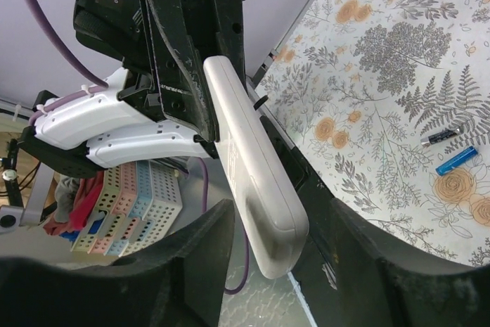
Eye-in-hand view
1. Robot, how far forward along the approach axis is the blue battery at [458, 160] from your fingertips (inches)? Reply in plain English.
The along-axis distance from the fingertips to the blue battery at [458, 160] works out to 4.9in.
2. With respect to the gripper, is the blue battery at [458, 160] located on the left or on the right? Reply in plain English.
Relative to my fingers, the blue battery at [458, 160] is on my right.
